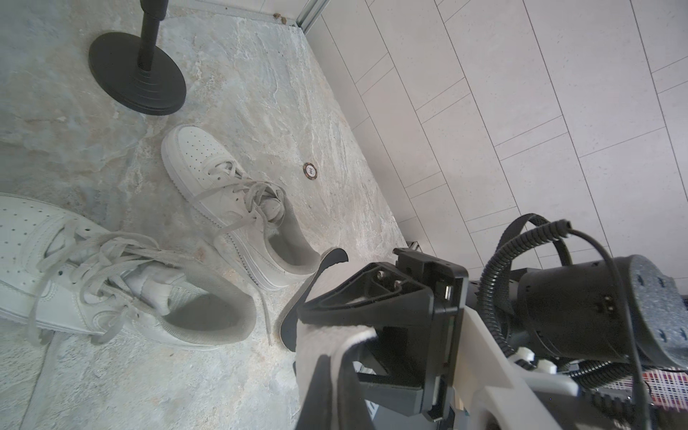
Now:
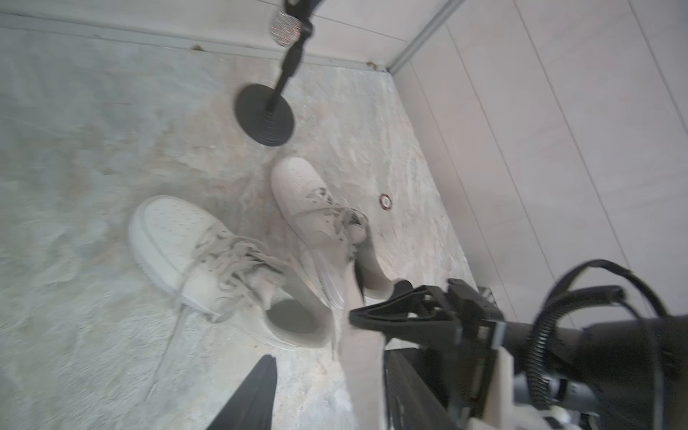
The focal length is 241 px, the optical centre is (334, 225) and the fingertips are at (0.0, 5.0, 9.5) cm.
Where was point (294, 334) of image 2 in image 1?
[210, 333]
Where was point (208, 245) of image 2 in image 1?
[62, 251]
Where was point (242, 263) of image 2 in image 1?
[119, 265]
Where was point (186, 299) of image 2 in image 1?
[49, 324]
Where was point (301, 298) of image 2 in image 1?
[217, 290]
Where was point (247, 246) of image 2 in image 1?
[124, 244]
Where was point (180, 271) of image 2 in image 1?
[25, 291]
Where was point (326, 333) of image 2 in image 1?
[248, 323]
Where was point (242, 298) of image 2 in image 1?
[126, 308]
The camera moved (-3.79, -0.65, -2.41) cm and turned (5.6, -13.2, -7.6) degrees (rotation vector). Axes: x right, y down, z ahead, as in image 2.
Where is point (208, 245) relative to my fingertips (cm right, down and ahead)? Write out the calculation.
In image 1: (62, 251)
Lens distortion: small
Without the rotation = (62, 251) rotated by (-5.6, 13.2, 7.6) degrees = (160, 241)
Disparity in x = 160 − 208 = -48 px
Pixels from centre = 160 − 334 = -174 px
Depth = (focal length × move right − pixels from centre × move ahead) / disparity = (241 × (-3.79) − (-174) × (-2.41)) / (-48) = (-913.39 − 419.34) / (-48) = -1332.73 / (-48) = 27.8 cm
Right of the camera ≈ -14.6 cm
Down from the camera ≈ 2.1 cm
From the fingertips = (right, down, depth) − fingertips = (-14.6, 2.1, 27.8) − (0.0, 5.0, 9.5) = (-14.6, -2.9, 18.3) cm
Between the fingers? no
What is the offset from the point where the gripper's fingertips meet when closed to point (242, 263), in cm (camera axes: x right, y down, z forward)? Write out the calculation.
In image 1: (119, 265)
Lens distortion: small
Without the rotation = (119, 265) rotated by (-5.6, 13.2, 7.6) degrees = (197, 260)
Disparity in x = 197 − 242 = -45 px
Pixels from centre = 197 − 334 = -137 px
Depth = (focal length × move right − pixels from centre × move ahead) / disparity = (241 × (-3.79) − (-137) × (-2.41)) / (-45) = (-913.39 − 330.17) / (-45) = -1243.56 / (-45) = 27.6 cm
Right of the camera ≈ -10.5 cm
Down from the camera ≈ 4.0 cm
From the fingertips = (right, down, depth) − fingertips = (-10.5, 4.0, 27.6) − (0.0, 5.0, 9.5) = (-10.5, -1.0, 18.1) cm
Between the fingers? no
